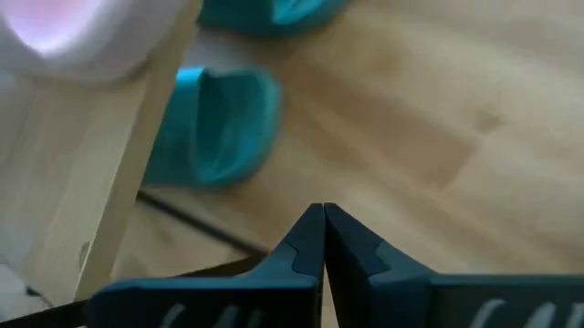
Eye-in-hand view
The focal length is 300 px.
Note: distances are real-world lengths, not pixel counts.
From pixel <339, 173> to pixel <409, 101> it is 7.3 centimeters.
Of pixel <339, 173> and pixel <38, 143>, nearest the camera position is pixel <38, 143>.
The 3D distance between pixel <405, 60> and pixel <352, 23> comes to 5.7 centimeters.
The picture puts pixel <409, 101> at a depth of 21.5 centimeters.
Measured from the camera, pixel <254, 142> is 24.7 centimeters away.
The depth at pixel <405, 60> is 22.1 centimeters.
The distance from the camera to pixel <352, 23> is 24.3 centimeters.
